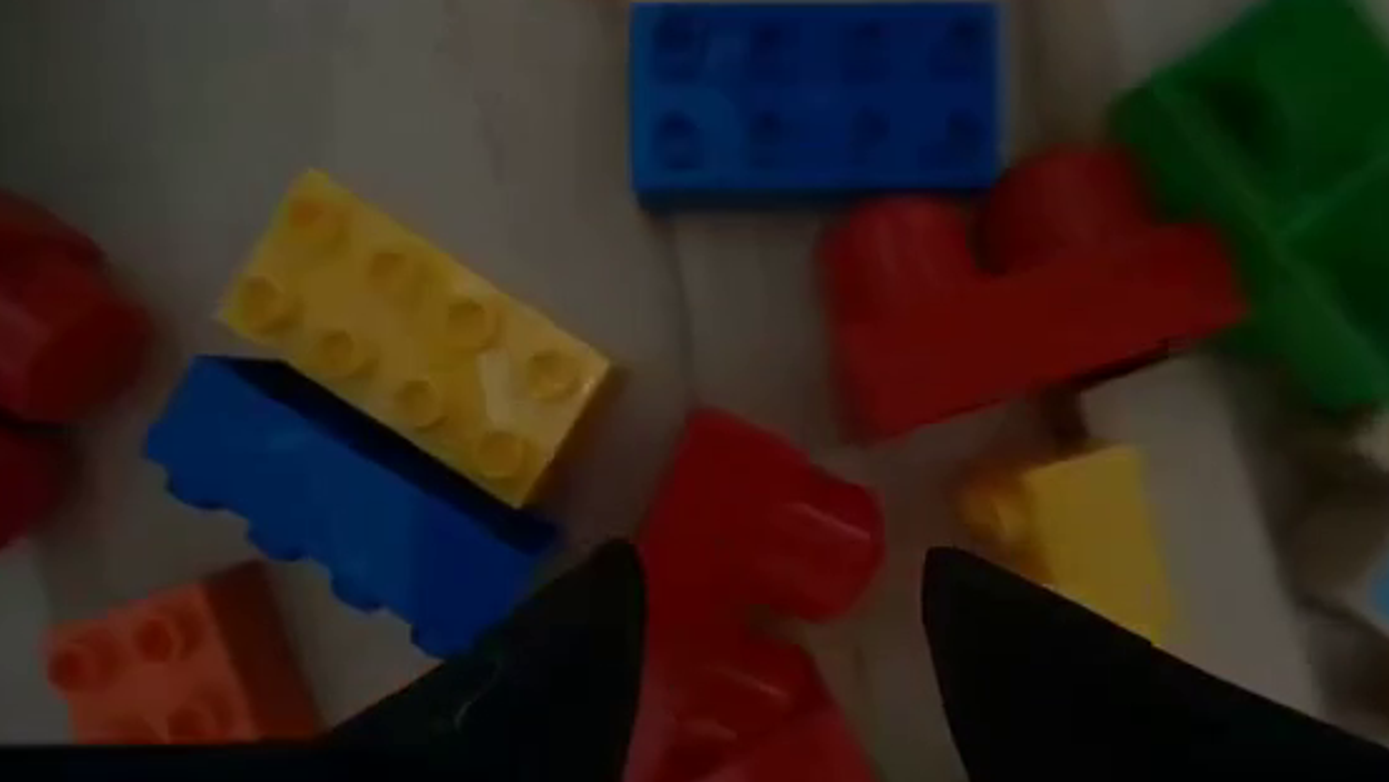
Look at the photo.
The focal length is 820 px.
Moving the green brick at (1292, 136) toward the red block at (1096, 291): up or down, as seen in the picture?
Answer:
Down.
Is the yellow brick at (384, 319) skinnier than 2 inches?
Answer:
Yes.
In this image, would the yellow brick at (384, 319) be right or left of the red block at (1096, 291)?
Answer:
Left.
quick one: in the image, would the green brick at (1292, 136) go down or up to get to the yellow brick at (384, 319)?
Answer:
Down.
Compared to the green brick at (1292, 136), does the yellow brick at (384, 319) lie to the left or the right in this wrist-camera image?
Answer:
Left.
